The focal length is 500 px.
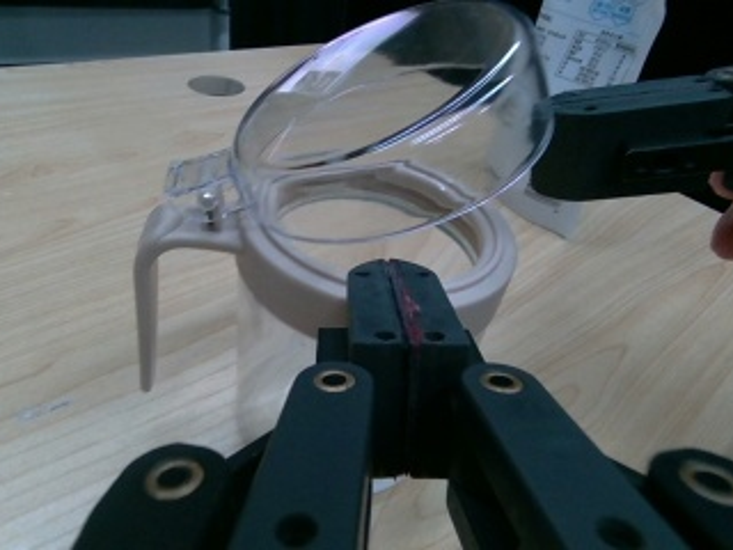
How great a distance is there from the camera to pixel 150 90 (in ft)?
1.313

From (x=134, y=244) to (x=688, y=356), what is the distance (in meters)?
0.296

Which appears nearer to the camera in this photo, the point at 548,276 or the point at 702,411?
the point at 702,411

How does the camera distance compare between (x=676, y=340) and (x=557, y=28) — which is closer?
(x=676, y=340)

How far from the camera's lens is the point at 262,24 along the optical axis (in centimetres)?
188.3

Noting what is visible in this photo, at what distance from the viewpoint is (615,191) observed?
12.3cm

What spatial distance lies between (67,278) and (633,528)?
0.244 m

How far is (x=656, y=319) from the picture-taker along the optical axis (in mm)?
287

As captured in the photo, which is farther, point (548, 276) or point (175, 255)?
point (548, 276)

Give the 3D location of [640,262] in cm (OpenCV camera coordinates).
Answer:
(17.8, -0.8, 33.2)

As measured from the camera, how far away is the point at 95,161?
30.5 cm

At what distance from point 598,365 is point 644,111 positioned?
6.56 inches

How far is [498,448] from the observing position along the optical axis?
59mm

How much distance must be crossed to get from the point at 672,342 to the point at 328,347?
254 mm

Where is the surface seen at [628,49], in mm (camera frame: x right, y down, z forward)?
(145, -125, 282)

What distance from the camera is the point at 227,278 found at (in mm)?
246

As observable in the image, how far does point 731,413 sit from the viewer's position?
242 mm

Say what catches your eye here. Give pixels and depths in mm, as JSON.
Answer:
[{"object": "pale collar", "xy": [312, 285], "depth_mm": 97}]
